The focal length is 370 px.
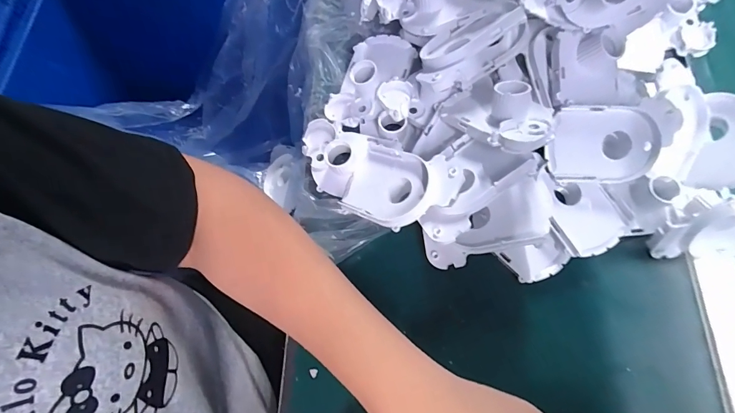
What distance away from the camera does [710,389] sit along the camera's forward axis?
0.288 meters

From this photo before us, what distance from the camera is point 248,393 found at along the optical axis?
0.384 metres

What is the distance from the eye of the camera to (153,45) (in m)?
0.822

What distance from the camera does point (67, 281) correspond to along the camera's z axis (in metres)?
0.196

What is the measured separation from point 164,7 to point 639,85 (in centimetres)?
78.7

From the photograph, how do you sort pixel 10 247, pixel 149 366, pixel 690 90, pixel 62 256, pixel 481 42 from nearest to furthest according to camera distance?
1. pixel 10 247
2. pixel 62 256
3. pixel 149 366
4. pixel 481 42
5. pixel 690 90

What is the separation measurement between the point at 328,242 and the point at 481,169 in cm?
14.5

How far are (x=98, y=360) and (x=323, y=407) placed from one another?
0.546 ft

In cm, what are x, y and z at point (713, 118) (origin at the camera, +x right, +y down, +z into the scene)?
(31.0, -7.8, 33.2)

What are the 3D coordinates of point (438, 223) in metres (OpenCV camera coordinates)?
(0.055, 0.013, 0.286)

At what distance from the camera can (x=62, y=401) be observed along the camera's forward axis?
18.3 cm

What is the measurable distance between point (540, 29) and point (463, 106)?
0.103m

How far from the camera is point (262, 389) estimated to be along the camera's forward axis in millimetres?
402

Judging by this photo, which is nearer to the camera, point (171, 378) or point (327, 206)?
point (171, 378)

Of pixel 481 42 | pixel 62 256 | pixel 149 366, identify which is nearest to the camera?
pixel 62 256

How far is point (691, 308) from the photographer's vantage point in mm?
319

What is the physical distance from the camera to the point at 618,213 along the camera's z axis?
0.317m

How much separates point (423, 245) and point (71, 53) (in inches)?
38.58

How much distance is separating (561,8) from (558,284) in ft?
0.748

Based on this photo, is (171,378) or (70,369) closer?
(70,369)

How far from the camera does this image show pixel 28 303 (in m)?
0.177

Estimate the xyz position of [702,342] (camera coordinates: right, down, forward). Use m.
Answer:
(0.277, 0.113, 0.307)

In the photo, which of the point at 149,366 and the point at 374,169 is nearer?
the point at 149,366
